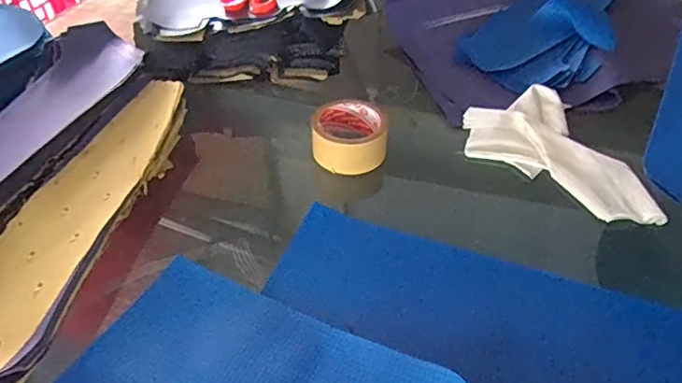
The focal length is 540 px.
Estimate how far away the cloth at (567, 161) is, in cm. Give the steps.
Endpoints: (463, 120), (666, 216)
Real size ≈ 27.4 cm
Apparent size = sqrt((666 - 463)^2 + (216 - 120)^2) = 225 px
Distance = focal length * real size / apparent size = 540 * 27.4 / 225 = 65.8 cm
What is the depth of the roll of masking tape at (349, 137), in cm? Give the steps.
Endpoints: (311, 137), (387, 137)
Real size ≈ 9.4 cm
Apparent size = 387 - 311 = 76 px
Distance = focal length * real size / apparent size = 540 * 9.4 / 76 = 66.8 cm
